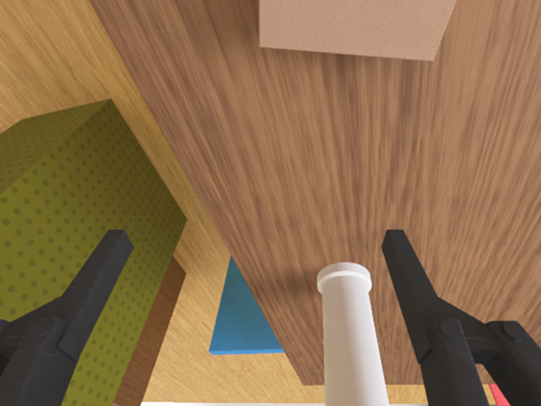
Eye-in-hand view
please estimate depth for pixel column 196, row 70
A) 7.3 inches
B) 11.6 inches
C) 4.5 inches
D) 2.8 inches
B
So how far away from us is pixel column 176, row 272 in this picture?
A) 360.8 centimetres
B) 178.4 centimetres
B
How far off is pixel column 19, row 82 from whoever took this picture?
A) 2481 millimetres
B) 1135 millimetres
B
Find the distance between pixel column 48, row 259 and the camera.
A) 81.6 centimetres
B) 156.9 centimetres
A
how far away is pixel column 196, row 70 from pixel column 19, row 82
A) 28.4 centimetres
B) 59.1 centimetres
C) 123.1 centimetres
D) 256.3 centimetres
C
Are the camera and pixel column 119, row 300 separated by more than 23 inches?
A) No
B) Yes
B
